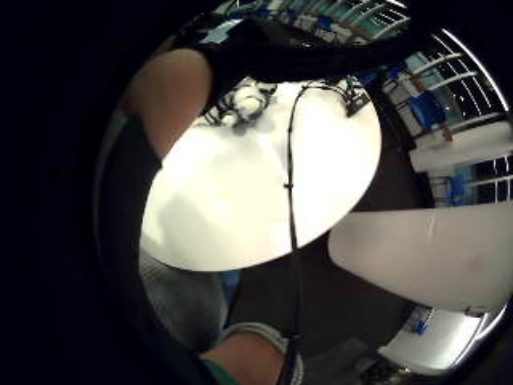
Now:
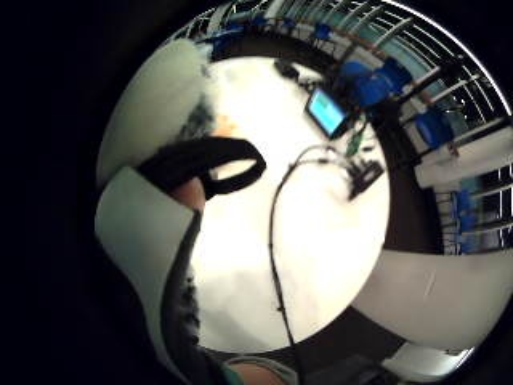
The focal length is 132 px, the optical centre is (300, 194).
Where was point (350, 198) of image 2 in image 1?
[345, 117]
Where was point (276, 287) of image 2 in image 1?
[287, 162]
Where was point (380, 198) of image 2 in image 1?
[371, 126]
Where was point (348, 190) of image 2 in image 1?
[344, 111]
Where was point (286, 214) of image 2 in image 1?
[297, 110]
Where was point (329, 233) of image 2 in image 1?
[331, 130]
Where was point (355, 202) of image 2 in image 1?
[349, 120]
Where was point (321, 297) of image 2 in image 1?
[329, 182]
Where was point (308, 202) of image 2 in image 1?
[313, 108]
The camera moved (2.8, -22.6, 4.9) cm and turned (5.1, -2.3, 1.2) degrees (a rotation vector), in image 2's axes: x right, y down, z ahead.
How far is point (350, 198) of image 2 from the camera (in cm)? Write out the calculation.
In image 1: (345, 117)
Lens distortion: too large to triangulate
Estimated depth ≈ 30.5 cm
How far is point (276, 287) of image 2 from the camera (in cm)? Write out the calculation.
In image 1: (287, 162)
Lens distortion: too large to triangulate
Estimated depth ≈ 20.7 cm
